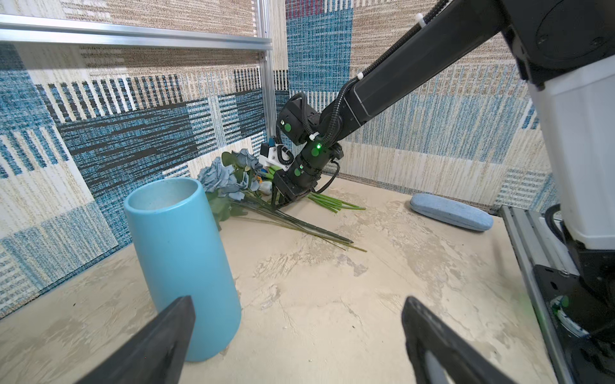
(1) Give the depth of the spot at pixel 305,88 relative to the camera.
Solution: 71.9 centimeters
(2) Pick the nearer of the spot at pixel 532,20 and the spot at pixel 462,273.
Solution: the spot at pixel 532,20
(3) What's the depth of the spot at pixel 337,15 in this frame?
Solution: 58.3 centimeters
